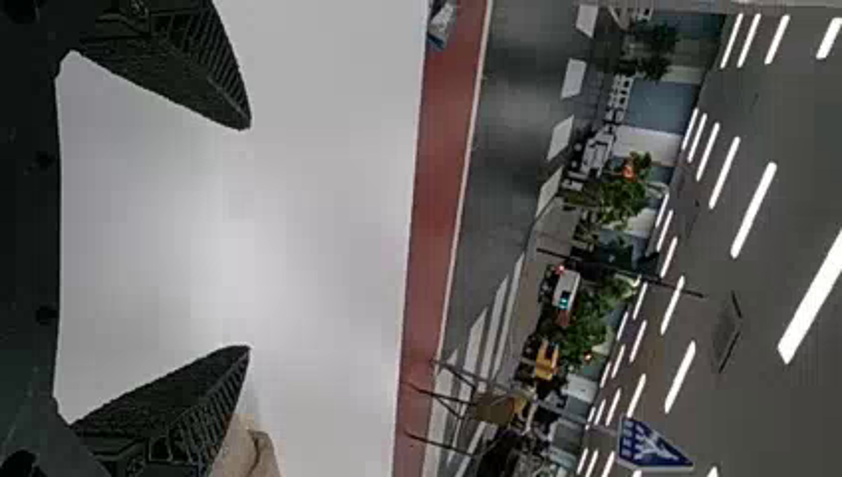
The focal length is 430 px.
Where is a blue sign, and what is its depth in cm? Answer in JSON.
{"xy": [648, 452], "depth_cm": 299.0}
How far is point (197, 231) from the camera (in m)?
0.264
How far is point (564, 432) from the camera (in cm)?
902.2
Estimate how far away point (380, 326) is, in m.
0.542
